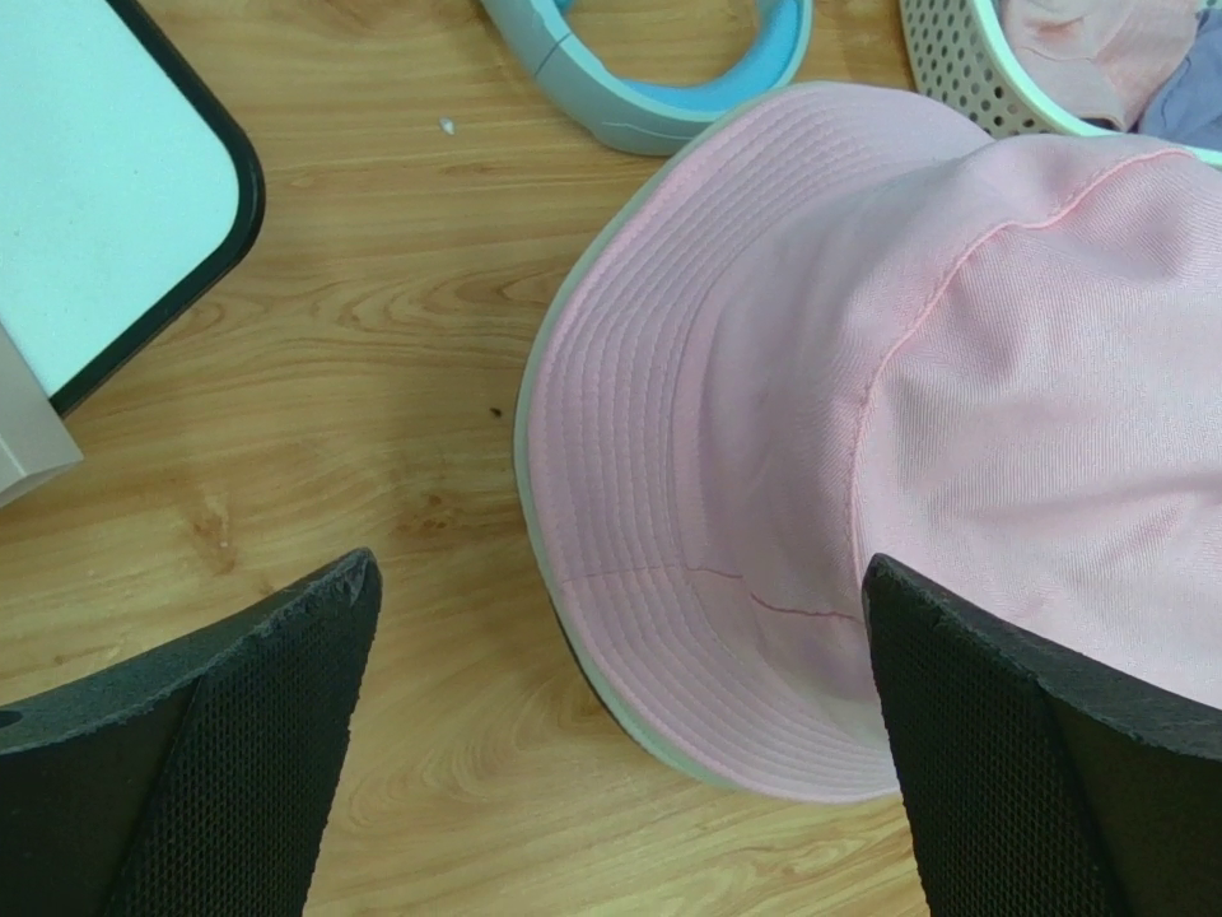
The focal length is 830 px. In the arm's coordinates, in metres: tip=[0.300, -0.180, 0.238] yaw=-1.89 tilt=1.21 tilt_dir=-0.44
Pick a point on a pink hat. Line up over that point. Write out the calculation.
Pink hat: at (1011, 361)
Going straight down, the gripper lands at: (461, 664)
Gap right in the image ≈ 0.076 m
Gap up in the image ≈ 0.045 m
Image right, in the arm's axes = (cos(yaw), sin(yaw)) = (cos(-1.89), sin(-1.89)) = (-0.314, -0.949)
Image up, in the arm's axes = (-sin(yaw), cos(yaw)) = (0.949, -0.314)
Move = gap right × image right + gap up × image up = 0.076 × (-0.314, -0.949) + 0.045 × (0.949, -0.314) = (0.019, -0.086) m
Goal = tip + move = (0.300, -0.180) + (0.019, -0.086) = (0.319, -0.266) m
Length of the move = √(0.019² + (-0.086)²) = 0.088 m
Lined up already (within 0.02 m)? 0.088 ≥ 0.02, so no
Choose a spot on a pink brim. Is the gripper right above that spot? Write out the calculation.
Pink brim: at (830, 138)
Going straight down, the gripper lands at: (461, 664)
Gap right in the image ≈ 0.067 m
Gap up in the image ≈ 0.131 m
Image right, in the arm's axes = (cos(yaw), sin(yaw)) = (cos(-1.89), sin(-1.89)) = (-0.314, -0.949)
Image up, in the arm's axes = (-sin(yaw), cos(yaw)) = (0.949, -0.314)
Move = gap right × image right + gap up × image up = 0.067 × (-0.314, -0.949) + 0.131 × (0.949, -0.314) = (0.103, -0.105) m
Goal = tip + move = (0.300, -0.180) + (0.103, -0.105) = (0.403, -0.285) m
Length of the move = √(0.103² + (-0.105)²) = 0.147 m
Lined up (within 0.02 m)? 0.147 ≥ 0.02, so no
